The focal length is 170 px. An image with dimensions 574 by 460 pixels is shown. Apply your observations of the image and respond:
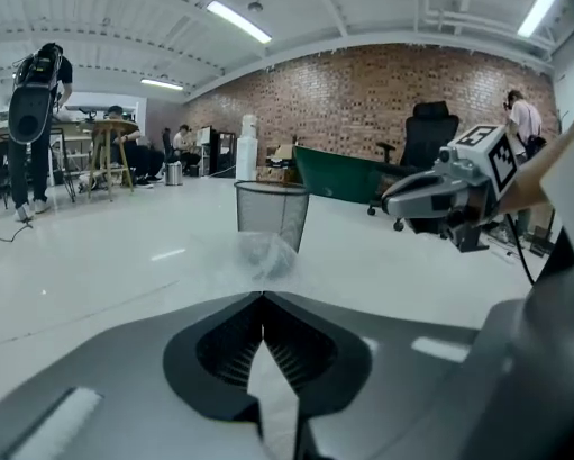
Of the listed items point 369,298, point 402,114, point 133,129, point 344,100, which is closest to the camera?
point 369,298

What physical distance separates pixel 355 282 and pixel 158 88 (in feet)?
21.380

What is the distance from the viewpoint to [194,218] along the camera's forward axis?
908 mm

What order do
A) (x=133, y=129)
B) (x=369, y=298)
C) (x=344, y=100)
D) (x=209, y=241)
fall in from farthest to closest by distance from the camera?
1. (x=344, y=100)
2. (x=133, y=129)
3. (x=209, y=241)
4. (x=369, y=298)

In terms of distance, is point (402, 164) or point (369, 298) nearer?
point (369, 298)

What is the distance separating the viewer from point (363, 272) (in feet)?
1.934

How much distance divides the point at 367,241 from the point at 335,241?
0.194m

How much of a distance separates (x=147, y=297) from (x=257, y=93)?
391.0 centimetres

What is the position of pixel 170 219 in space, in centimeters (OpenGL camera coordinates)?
(-66.9, 4.8, -84.0)

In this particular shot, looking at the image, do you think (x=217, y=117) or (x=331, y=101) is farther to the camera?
(x=217, y=117)

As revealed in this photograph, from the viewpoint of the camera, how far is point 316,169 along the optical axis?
2.073 meters

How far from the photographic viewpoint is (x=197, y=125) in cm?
405.9

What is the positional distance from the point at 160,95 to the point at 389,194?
654.2 cm

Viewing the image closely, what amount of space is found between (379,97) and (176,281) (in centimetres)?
303.8

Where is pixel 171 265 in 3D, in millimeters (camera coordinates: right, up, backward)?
(-373, -126, -478)

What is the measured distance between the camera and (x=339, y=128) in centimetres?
233.8

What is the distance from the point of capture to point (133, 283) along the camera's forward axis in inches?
14.20

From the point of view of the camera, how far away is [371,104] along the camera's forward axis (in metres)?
2.003

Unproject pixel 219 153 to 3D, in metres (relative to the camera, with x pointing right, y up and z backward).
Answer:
(-1.461, 1.676, -3.301)

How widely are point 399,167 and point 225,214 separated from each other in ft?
4.183

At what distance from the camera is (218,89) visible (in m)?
3.328

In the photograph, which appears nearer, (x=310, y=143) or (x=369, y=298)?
(x=369, y=298)

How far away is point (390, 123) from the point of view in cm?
196.8
